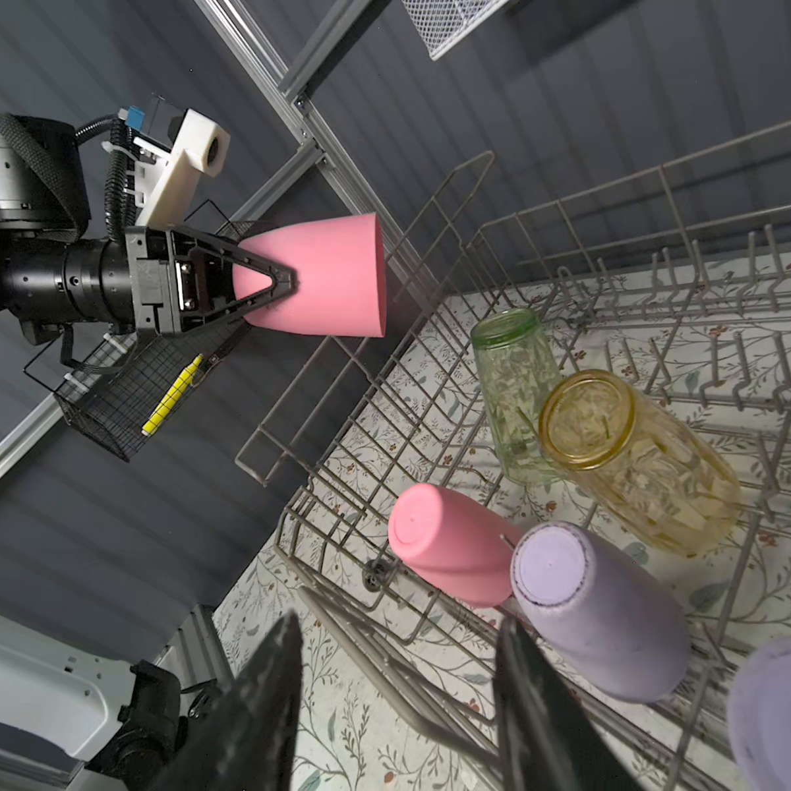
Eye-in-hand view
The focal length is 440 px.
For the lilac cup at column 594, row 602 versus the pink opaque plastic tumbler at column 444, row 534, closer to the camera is the lilac cup.
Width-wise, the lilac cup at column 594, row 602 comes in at 2.5 inches.
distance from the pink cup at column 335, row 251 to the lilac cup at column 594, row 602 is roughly 9.8 inches
